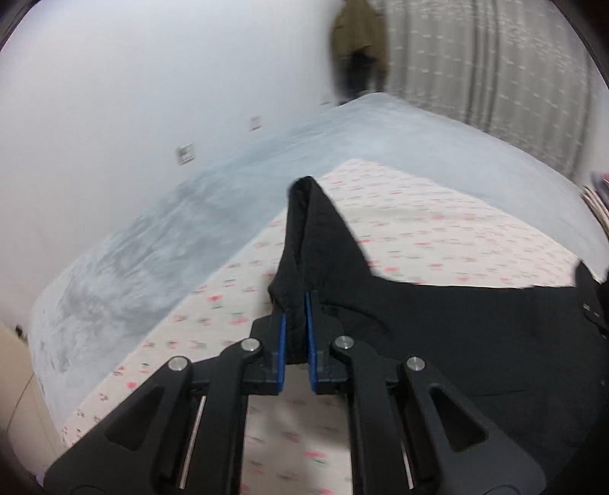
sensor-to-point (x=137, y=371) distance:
0.186 m
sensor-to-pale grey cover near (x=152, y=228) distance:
0.354 m
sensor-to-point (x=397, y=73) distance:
1.547 m
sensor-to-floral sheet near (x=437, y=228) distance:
0.330 m
